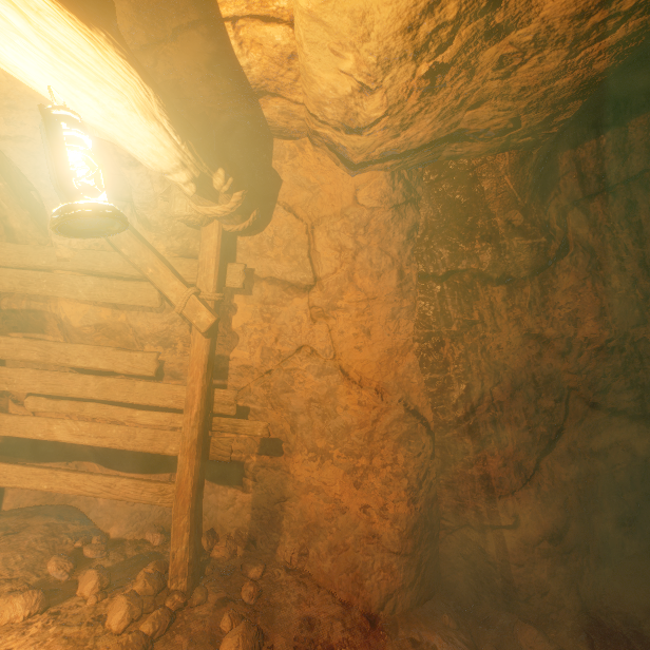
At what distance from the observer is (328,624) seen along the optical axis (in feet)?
10.5

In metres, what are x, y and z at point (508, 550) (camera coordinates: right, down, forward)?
(1.78, 2.19, 3.30)

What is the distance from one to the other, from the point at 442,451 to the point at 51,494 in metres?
4.85

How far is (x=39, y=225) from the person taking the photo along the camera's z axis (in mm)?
3430

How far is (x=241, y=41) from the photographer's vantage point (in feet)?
6.55

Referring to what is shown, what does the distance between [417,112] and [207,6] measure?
4.46 ft

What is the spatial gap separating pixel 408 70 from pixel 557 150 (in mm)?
2145

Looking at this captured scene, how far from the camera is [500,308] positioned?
3410mm

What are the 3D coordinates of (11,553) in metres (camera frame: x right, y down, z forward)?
(-3.33, 2.42, 3.65)

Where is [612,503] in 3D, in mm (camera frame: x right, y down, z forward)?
(3069, 1905, 3597)

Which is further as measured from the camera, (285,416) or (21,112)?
(285,416)

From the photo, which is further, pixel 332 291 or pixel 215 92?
pixel 332 291

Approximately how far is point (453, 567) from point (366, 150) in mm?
4355

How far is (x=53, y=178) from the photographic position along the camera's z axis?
43.3 inches

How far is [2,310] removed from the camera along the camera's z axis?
3.92 metres

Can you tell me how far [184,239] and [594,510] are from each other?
16.8ft

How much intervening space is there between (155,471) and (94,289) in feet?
7.58

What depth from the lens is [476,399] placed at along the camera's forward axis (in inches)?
136

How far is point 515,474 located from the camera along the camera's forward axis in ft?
11.3

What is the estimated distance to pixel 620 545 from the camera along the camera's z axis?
350cm

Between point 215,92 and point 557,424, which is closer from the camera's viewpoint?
point 215,92

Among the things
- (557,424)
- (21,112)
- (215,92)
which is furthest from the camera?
(557,424)

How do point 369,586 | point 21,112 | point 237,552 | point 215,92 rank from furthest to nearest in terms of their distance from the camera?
point 237,552
point 369,586
point 21,112
point 215,92
